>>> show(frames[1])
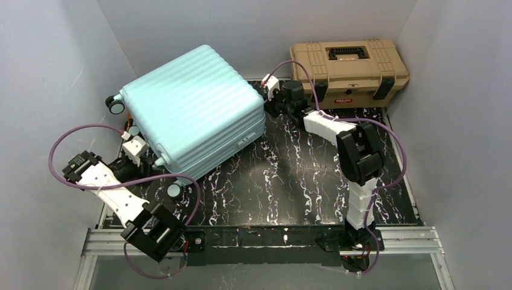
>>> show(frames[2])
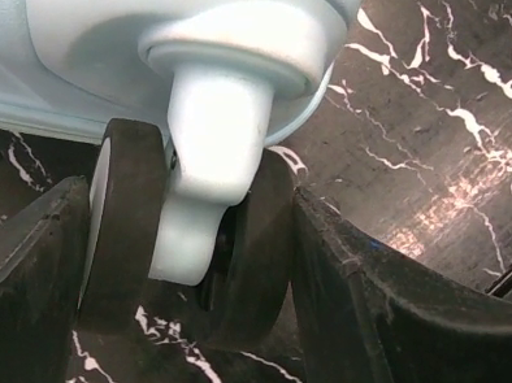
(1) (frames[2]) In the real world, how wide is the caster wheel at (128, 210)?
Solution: It measures about 14mm.
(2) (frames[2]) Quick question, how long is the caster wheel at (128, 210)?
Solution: It's about 49mm long.
